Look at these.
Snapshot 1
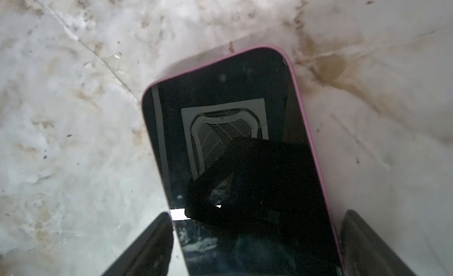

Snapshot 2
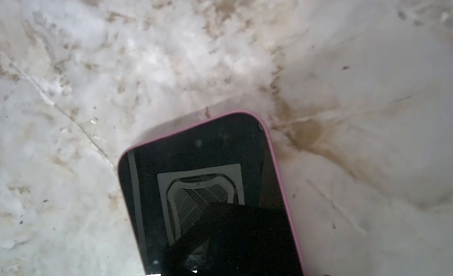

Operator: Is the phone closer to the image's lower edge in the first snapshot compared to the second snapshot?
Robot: no
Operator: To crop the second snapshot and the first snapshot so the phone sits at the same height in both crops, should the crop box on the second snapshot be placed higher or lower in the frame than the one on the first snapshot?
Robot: lower
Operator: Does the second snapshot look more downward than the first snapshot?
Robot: no
